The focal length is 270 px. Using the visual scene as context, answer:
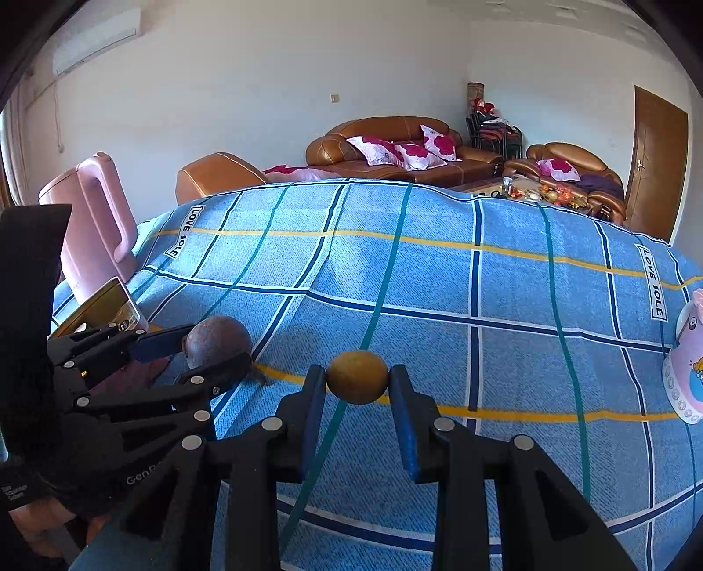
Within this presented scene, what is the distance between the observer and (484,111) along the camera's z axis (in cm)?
265.4

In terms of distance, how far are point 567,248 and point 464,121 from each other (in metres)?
4.172

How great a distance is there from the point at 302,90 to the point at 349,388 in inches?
104.59

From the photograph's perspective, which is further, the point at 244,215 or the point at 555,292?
the point at 244,215

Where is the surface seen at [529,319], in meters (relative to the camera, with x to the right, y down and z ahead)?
(0.141, 0.014, 0.185)

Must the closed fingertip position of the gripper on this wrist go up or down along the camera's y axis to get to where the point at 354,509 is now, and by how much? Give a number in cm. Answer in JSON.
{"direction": "down", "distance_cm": 6.6}

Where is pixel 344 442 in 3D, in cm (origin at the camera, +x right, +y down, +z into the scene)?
(-0.6, 7.8, 13.5)

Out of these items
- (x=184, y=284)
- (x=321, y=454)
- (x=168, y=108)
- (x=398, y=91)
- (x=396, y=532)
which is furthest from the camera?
(x=398, y=91)

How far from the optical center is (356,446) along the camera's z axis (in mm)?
133

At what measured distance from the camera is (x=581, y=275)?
0.191 metres

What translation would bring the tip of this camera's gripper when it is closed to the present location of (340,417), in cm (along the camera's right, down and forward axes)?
(-0.9, 3.1, 1.9)

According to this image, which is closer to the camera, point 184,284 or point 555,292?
point 555,292

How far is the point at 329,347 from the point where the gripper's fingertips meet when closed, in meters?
0.063

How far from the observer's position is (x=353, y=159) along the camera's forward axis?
2.035 m

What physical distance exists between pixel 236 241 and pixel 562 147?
378.0cm

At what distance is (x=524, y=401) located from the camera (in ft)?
0.447

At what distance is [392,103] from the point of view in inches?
95.20

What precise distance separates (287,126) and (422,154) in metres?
1.242

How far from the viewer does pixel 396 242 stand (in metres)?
0.250

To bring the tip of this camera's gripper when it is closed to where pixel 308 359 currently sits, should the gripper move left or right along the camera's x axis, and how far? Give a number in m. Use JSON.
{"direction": "left", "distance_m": 0.033}

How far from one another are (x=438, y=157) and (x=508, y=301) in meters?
2.557

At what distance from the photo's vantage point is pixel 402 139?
2.339 meters

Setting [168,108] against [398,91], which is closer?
[168,108]

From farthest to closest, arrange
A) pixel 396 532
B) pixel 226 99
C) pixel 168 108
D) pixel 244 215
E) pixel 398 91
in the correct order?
1. pixel 398 91
2. pixel 226 99
3. pixel 168 108
4. pixel 244 215
5. pixel 396 532

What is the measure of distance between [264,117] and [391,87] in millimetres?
1518

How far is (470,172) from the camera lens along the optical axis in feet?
7.404

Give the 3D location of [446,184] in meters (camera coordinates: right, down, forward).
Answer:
(0.803, -1.033, 2.111)
